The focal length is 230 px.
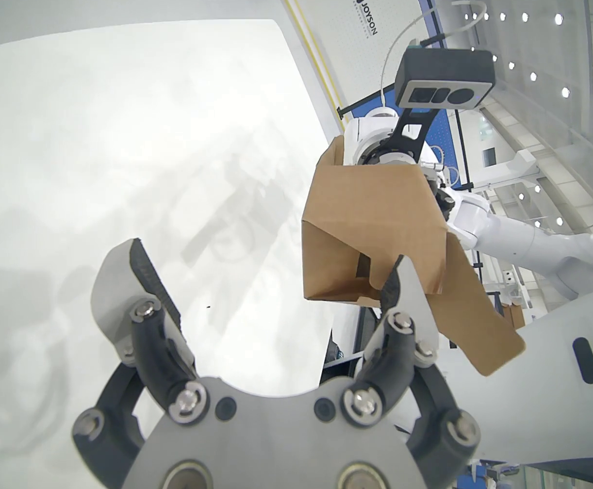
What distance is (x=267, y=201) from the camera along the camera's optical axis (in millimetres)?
392

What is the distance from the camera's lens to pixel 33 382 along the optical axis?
4.87 inches

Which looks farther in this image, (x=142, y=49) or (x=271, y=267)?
(x=271, y=267)

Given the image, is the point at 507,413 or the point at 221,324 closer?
the point at 221,324

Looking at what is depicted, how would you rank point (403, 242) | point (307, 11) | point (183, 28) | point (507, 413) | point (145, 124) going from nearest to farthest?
point (403, 242) → point (145, 124) → point (183, 28) → point (507, 413) → point (307, 11)

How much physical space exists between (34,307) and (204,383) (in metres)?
0.170

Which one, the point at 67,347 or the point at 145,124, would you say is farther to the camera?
the point at 145,124

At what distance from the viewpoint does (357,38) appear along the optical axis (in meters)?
2.347

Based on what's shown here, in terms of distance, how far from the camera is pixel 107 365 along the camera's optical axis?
0.536 feet

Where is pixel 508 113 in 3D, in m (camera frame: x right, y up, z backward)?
(4.545, 2.807, -4.938)

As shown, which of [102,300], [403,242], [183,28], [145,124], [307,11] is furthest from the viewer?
[307,11]

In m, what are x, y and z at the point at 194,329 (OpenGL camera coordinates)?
(-0.108, -0.091, -0.238)

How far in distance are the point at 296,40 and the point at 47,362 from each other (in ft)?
9.806

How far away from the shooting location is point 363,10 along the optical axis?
2.183 meters

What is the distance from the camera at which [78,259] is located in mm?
161

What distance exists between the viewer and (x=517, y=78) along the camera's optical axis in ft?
14.763

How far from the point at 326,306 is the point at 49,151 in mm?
503

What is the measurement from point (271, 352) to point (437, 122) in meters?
3.143

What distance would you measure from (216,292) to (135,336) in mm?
214

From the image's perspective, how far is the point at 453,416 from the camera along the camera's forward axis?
0.066 meters

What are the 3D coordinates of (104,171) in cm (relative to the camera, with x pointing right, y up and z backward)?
(-16.9, 6.5, -18.7)

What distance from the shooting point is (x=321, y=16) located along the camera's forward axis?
2312 mm

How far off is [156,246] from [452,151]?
334.8cm
